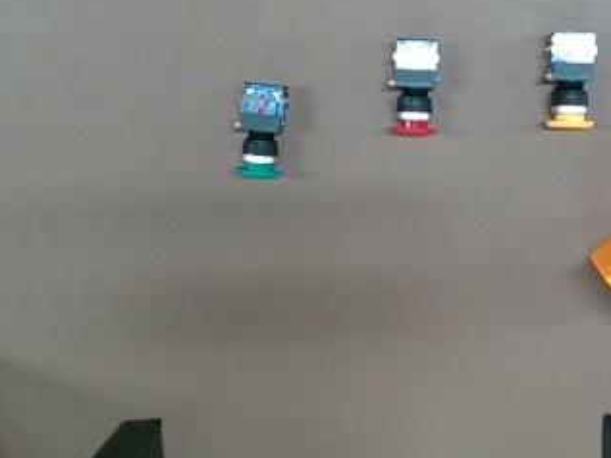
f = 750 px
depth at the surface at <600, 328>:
628 millimeters.
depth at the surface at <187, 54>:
648 millimeters.
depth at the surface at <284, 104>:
612 millimeters.
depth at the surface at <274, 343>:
691 millimeters.
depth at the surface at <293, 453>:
712 millimeters.
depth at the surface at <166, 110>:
663 millimeters.
